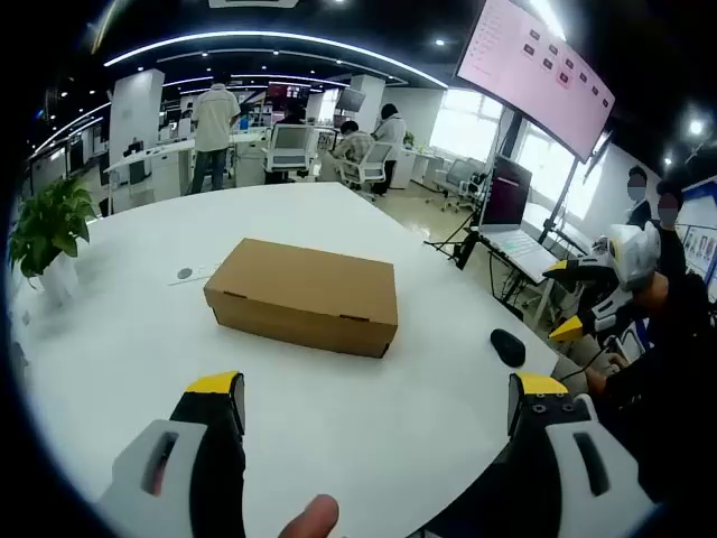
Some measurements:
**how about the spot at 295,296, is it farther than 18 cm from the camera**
Yes.

